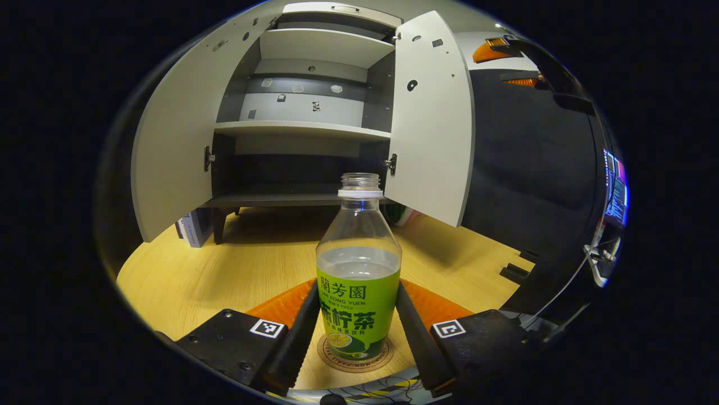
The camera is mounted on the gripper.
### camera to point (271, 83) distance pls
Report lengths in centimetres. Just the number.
46.7

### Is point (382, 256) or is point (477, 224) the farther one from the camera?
point (477, 224)

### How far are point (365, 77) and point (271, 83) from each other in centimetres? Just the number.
41.3

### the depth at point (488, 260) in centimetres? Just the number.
39.1

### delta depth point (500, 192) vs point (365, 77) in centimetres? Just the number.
25.5

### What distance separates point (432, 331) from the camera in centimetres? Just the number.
6.2

